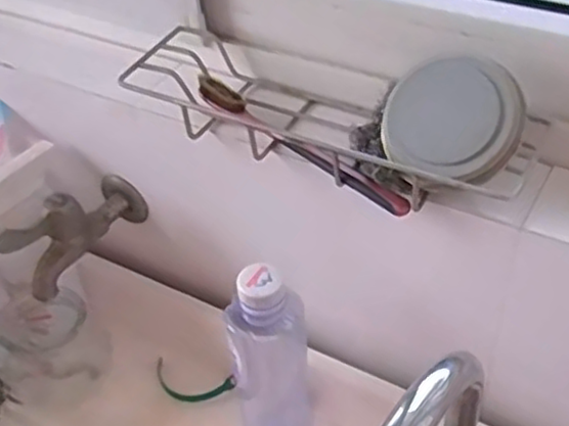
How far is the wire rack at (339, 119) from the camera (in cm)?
47.2
